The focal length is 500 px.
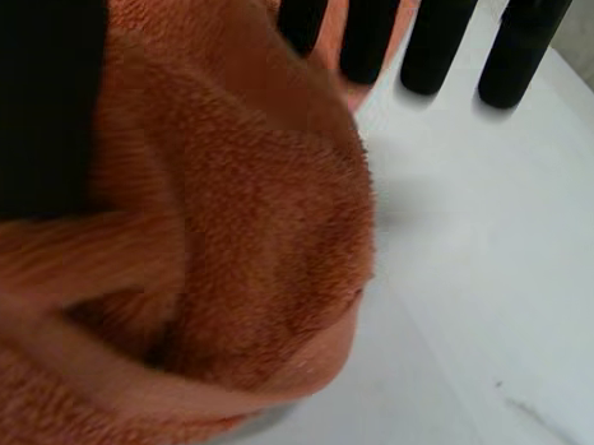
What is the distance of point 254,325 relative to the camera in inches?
4.52

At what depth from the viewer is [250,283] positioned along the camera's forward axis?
11.5 centimetres

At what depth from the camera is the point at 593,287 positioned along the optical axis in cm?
26.4

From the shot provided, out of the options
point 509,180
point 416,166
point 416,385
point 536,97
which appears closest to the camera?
point 416,385

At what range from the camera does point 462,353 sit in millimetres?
180

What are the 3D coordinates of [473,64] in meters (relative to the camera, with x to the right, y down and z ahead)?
(0.135, -0.120, 0.372)

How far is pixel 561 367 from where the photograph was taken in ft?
0.680

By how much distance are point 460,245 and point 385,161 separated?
1.95 inches

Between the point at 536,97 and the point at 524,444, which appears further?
the point at 536,97

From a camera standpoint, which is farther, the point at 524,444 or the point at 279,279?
the point at 524,444

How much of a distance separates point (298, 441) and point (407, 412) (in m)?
0.040

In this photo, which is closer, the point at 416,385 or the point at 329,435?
the point at 329,435

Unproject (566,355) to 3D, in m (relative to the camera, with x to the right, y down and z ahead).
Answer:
(0.114, 0.056, 0.215)

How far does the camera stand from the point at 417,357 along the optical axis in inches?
6.62

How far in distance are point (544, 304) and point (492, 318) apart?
0.141 ft

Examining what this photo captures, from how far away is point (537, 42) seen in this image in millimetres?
120

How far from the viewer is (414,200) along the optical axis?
8.67 inches

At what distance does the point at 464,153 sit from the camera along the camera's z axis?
27.3cm

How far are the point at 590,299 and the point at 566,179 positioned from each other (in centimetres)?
11.3

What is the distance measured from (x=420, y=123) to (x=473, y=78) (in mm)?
119

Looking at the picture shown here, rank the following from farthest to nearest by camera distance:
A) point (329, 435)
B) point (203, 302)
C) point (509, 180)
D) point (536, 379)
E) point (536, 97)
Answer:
point (536, 97) → point (509, 180) → point (536, 379) → point (329, 435) → point (203, 302)

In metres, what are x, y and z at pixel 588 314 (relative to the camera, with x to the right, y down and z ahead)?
(0.142, 0.045, 0.244)

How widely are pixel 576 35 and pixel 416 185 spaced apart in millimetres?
526
